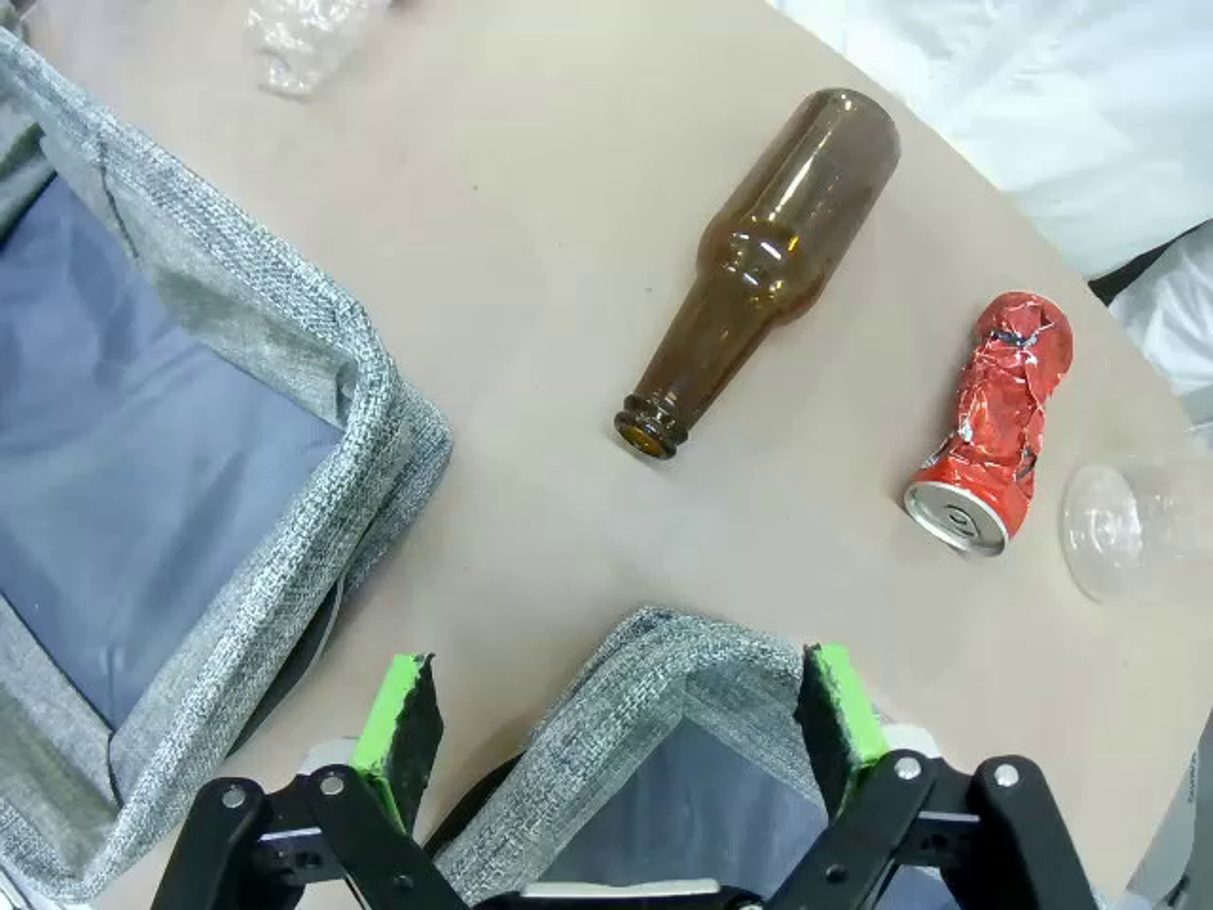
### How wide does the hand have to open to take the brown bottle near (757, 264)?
5.1 cm.

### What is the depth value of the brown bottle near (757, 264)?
25.3 cm.

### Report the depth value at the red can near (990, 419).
27.4 cm.

